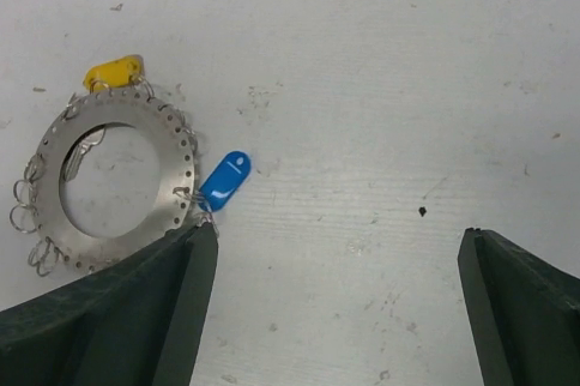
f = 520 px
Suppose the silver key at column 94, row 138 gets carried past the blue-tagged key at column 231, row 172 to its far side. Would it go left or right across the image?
right
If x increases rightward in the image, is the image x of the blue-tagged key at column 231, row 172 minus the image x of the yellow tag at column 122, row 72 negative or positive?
positive
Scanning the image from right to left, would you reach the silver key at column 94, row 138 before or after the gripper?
after
